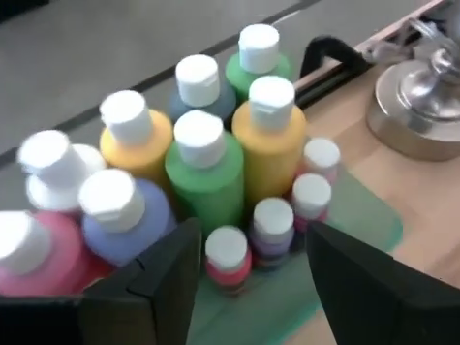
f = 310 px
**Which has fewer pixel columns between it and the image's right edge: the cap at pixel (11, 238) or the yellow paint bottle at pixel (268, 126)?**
The yellow paint bottle

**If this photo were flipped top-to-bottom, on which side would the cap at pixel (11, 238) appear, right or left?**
Left

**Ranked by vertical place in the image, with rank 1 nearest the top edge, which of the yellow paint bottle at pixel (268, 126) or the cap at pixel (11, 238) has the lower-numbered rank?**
The yellow paint bottle

